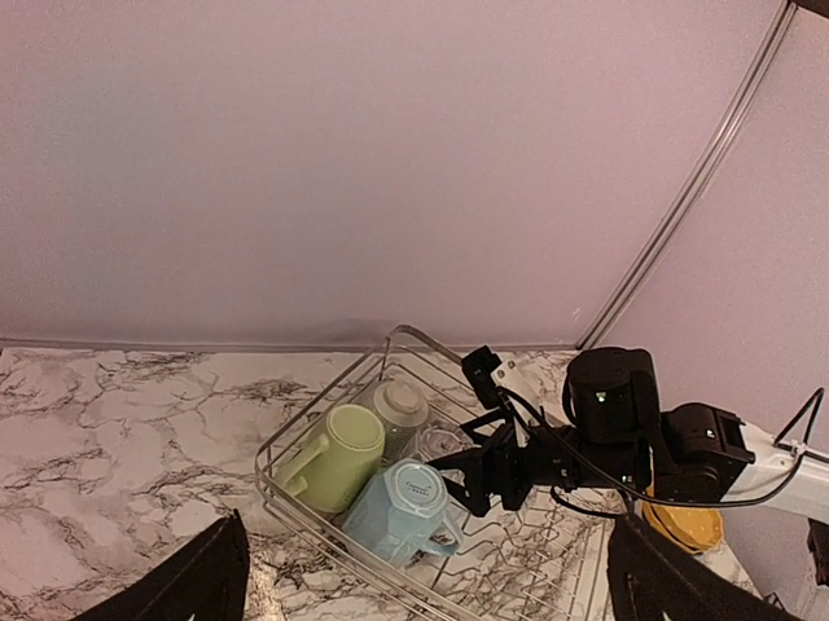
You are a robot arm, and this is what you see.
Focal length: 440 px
> From the camera's viewpoint, is the pale green cup at <338, 459> to the left of the gripper?
a. No
b. Yes
b. Yes
> Is 0.1 m forward too short, in the sense that the gripper's fingertips would stop short of the light blue mug at <402, 507>?
a. Yes
b. No
a. Yes
> is the light blue mug at <402, 507> left of the gripper?
a. No
b. Yes
b. Yes
